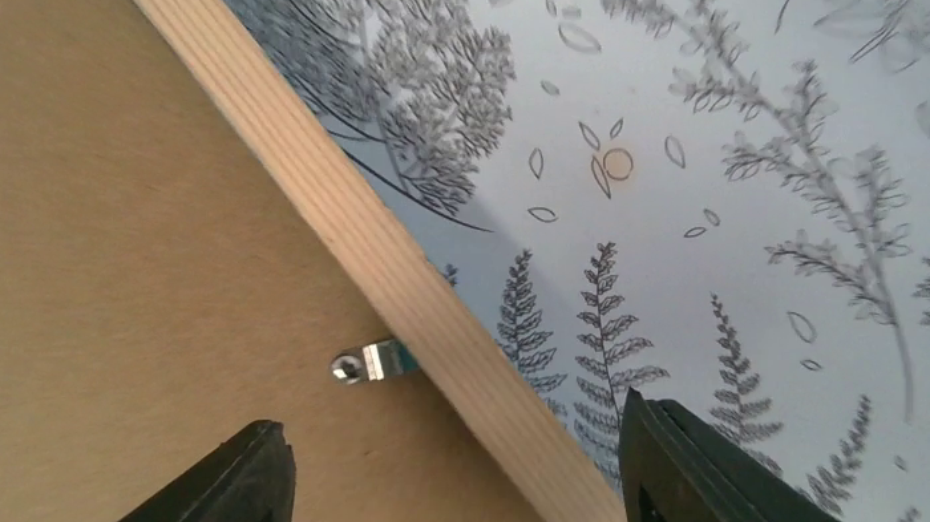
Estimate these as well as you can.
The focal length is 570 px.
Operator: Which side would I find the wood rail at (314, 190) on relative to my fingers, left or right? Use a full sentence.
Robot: Relative to the end effector, the wood rail at (314, 190) falls on the left.
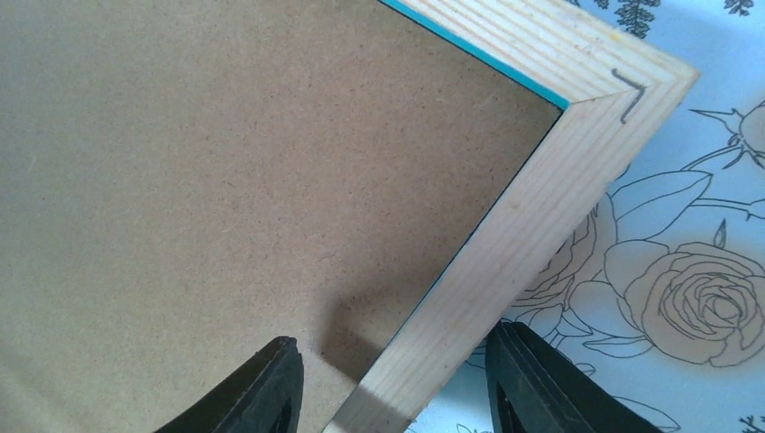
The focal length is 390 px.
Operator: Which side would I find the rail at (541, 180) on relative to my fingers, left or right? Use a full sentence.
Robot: Relative to the end effector, the rail at (541, 180) falls on the right.
